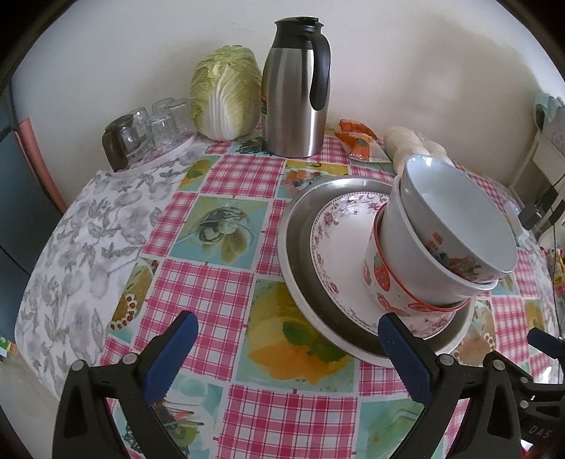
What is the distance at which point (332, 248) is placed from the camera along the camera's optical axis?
225 mm

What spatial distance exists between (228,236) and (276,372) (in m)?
0.18

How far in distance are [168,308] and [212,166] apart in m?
0.27

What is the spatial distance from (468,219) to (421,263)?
0.10 m

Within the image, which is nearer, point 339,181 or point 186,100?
point 339,181

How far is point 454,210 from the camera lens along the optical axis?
0.15 metres

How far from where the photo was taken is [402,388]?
0.557ft

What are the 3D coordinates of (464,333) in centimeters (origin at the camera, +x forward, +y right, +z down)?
(14.5, 17.2, 8.2)

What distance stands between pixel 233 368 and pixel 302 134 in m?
0.38

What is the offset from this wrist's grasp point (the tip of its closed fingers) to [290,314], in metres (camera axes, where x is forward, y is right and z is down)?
(0.091, 0.005, 0.035)

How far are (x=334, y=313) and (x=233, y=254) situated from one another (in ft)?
0.50

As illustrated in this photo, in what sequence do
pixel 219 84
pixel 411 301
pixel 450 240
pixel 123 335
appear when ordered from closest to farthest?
pixel 450 240
pixel 411 301
pixel 123 335
pixel 219 84

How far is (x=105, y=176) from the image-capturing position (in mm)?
377

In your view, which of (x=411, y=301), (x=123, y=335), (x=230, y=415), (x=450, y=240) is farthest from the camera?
(x=123, y=335)

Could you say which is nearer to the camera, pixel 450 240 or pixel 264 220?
pixel 450 240

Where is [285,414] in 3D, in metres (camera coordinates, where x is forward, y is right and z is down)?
(0.159, 0.000, 0.154)

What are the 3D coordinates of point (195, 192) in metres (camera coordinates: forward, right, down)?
(0.326, -0.149, -0.091)

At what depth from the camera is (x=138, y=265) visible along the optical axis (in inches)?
9.73

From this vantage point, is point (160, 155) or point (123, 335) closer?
point (123, 335)

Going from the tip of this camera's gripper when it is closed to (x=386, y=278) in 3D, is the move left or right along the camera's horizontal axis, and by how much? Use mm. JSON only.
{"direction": "right", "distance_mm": 74}

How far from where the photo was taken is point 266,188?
331 mm

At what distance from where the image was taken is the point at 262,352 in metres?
0.20

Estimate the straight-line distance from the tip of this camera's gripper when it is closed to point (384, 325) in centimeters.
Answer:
6.0

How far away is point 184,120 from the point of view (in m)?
0.41

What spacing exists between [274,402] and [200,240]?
21.5 cm

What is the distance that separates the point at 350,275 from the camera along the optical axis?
8.43 inches

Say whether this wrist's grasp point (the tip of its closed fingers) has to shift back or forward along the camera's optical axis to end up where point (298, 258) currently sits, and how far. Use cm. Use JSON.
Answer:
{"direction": "forward", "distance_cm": 5.8}
